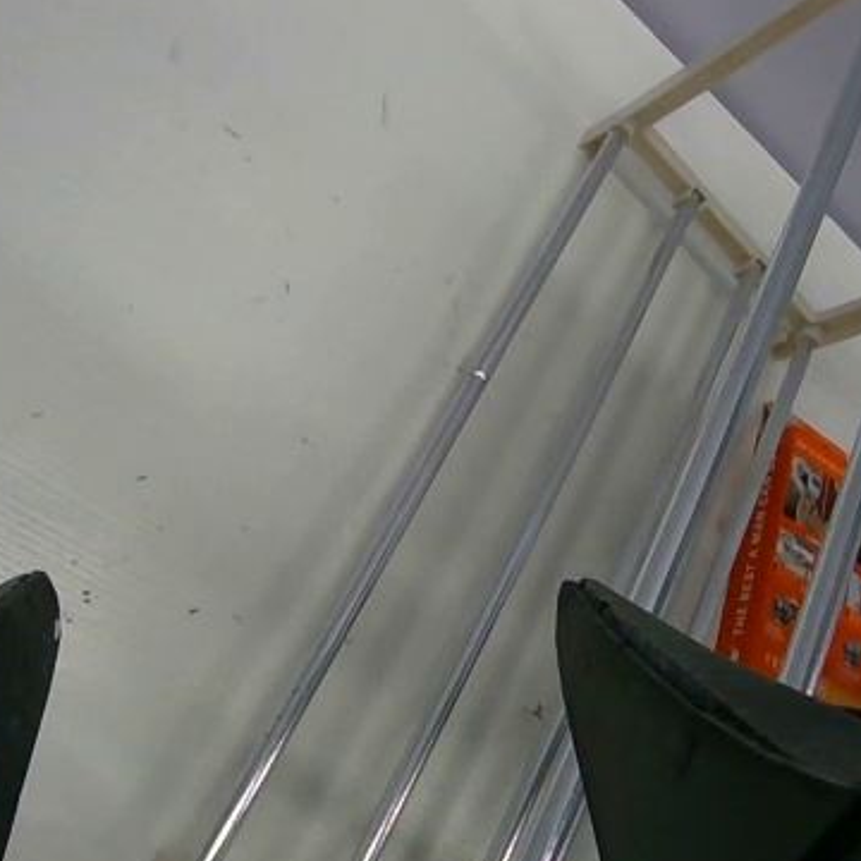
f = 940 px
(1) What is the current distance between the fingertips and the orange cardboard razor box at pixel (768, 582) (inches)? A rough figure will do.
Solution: approximately 17 in
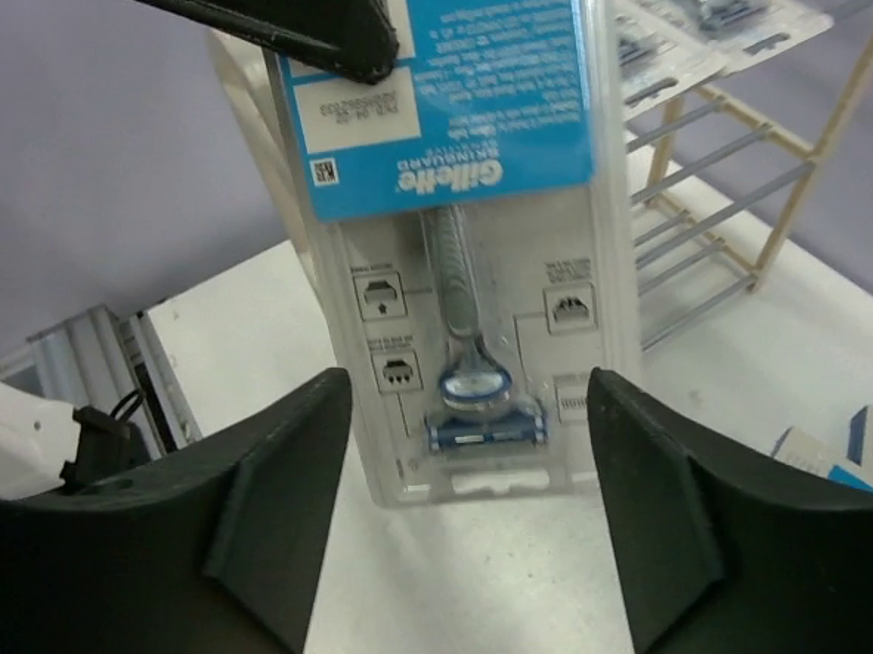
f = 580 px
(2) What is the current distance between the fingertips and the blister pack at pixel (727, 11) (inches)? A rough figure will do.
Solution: approximately 13 in
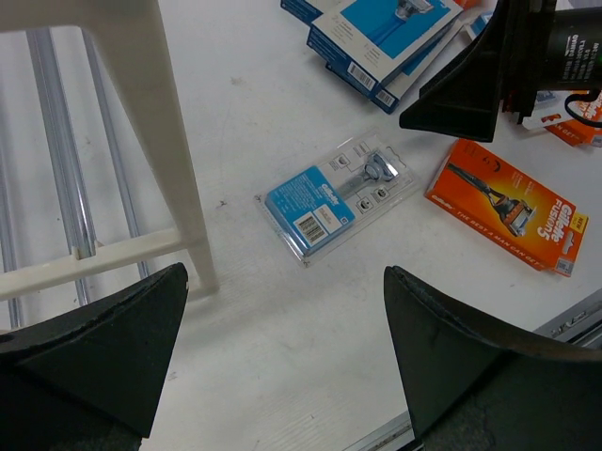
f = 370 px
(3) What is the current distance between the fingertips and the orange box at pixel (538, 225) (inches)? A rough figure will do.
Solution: approximately 17 in
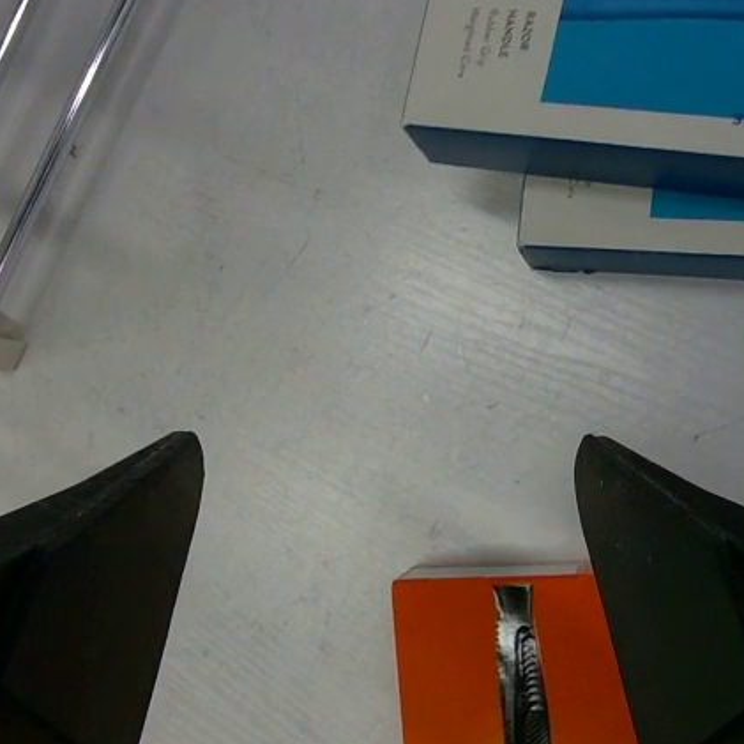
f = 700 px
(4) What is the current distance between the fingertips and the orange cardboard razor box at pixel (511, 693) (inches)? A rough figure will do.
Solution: approximately 5 in
